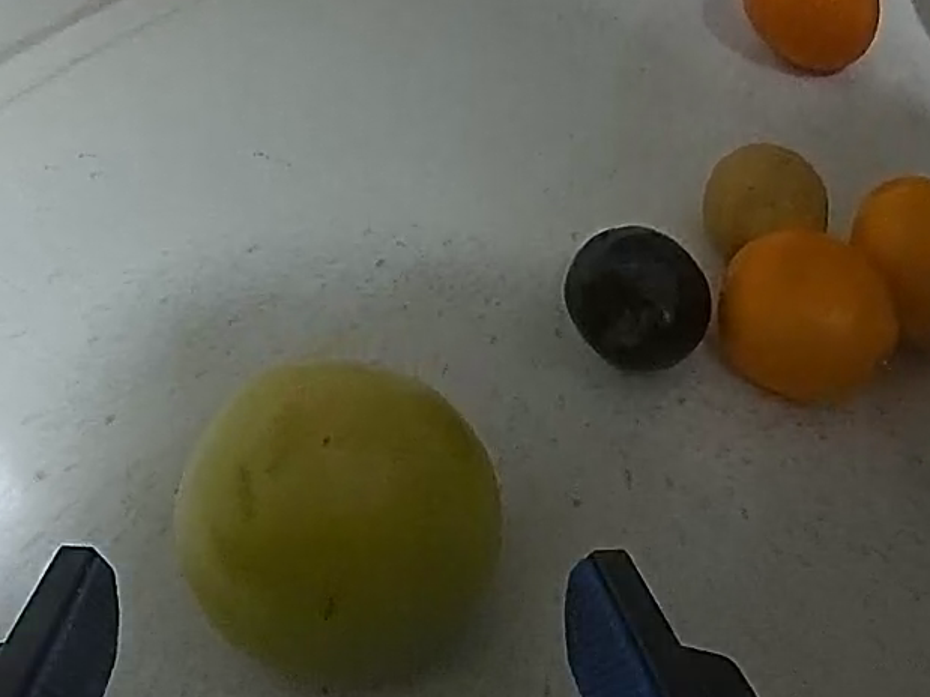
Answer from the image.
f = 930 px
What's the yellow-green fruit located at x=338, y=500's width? 45mm.
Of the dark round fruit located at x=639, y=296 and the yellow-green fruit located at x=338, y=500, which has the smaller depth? The yellow-green fruit.
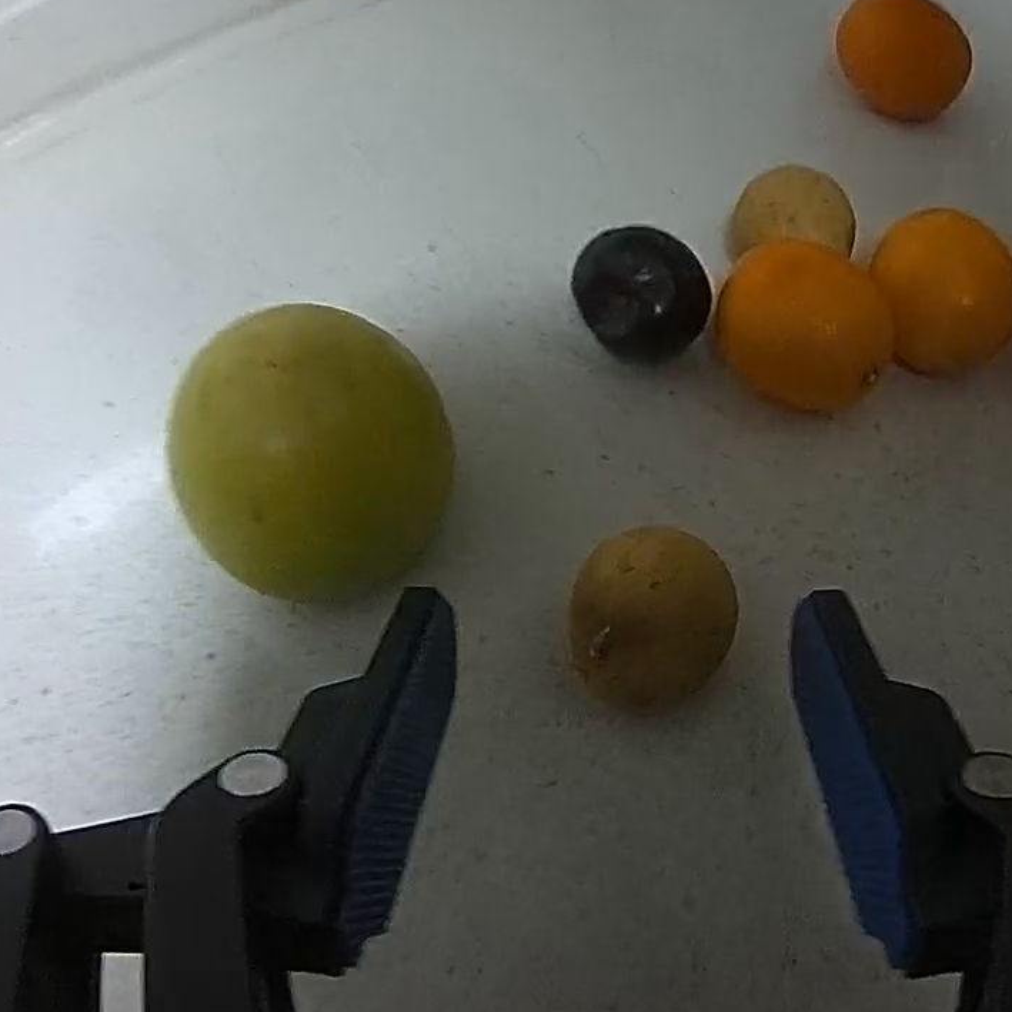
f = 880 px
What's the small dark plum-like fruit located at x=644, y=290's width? 25mm.
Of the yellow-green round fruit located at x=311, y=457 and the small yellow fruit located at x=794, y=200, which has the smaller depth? The yellow-green round fruit.
